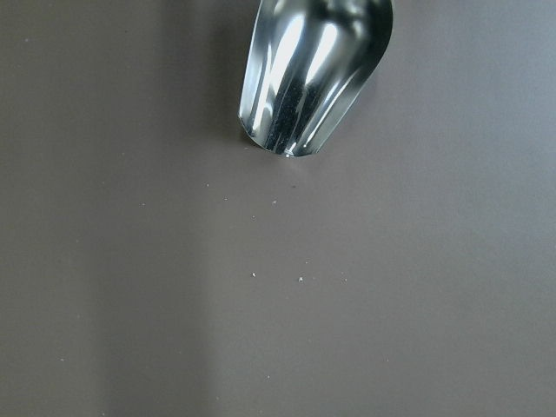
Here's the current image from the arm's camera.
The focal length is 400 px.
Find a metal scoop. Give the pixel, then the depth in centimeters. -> (317, 73), 30.8 cm
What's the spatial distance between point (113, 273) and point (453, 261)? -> Approx. 28.5 cm
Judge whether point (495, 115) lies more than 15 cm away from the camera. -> Yes
